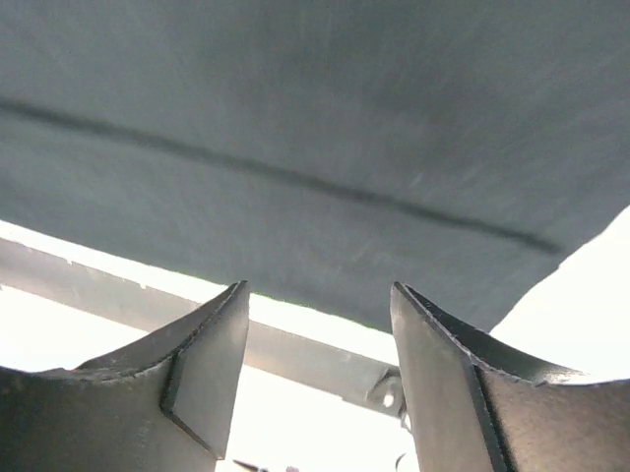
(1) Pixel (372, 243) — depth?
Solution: Around 23.1cm.
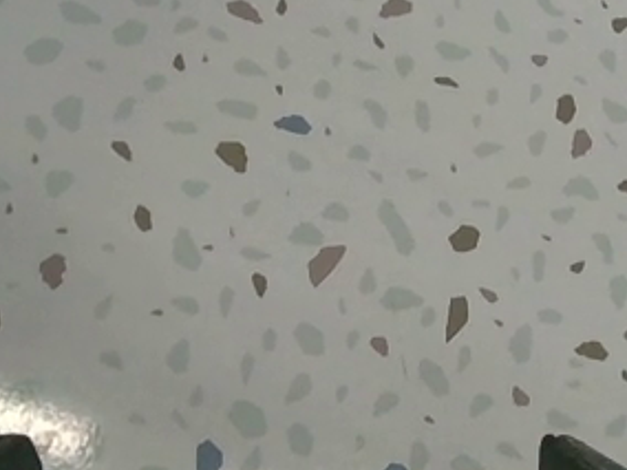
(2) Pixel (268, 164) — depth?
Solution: Around 45.4cm.
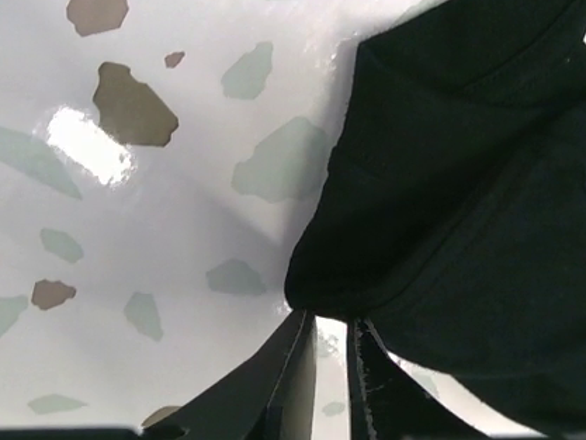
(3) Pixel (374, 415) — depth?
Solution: Around 7.8cm.
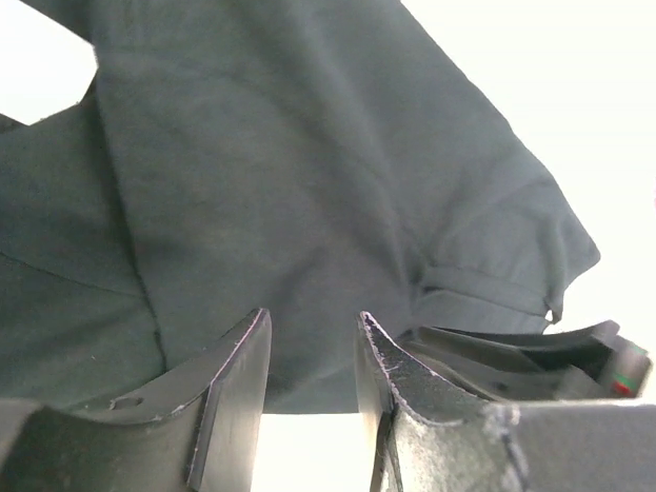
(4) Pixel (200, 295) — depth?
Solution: Around 19.7cm.
